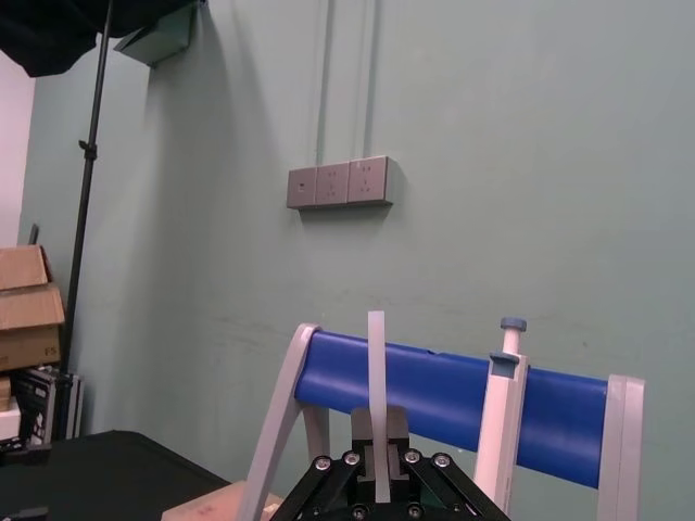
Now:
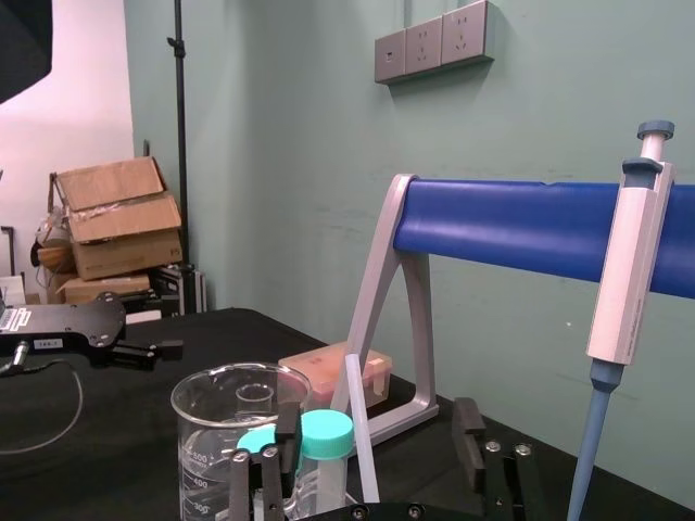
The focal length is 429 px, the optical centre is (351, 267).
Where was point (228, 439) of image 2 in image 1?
out of view
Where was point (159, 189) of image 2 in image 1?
[42, 280]
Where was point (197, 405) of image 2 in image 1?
out of view
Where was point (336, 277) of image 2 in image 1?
[235, 391]
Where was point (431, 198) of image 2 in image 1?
[333, 353]
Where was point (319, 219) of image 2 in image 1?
[222, 329]
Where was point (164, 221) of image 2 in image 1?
[43, 317]
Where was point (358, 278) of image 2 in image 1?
[259, 394]
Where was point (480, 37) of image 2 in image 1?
[382, 185]
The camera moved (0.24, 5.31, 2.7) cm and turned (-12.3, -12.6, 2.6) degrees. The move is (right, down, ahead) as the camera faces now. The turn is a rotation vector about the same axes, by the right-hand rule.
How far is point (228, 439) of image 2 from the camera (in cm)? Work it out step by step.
Same point in image 1: out of view, so can't triangulate
Estimated depth ≈ 25.0 cm
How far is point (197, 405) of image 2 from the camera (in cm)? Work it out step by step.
Same point in image 1: out of view, so can't triangulate
Estimated depth ≈ 30.8 cm
